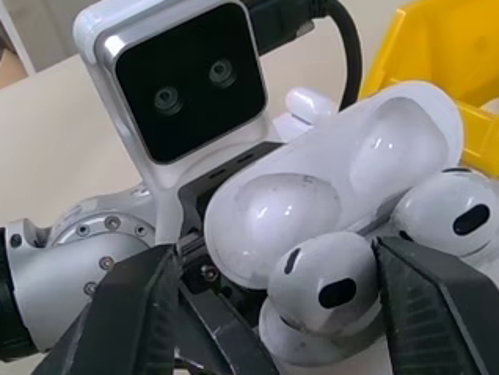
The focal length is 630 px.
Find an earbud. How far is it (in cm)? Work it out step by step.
Pixel: (449, 212)
Edges: (407, 195), (498, 225)
Size in pixels = sqrt((498 - 407)^2 + (225 - 195)^2) = 96 px
True size: about 1.6 cm
Depth = focal length * true size / size in pixels = 630 * 1.6 / 96 = 10.5 cm
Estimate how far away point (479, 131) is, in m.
0.32
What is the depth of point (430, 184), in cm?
10.6
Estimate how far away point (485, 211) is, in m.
0.10
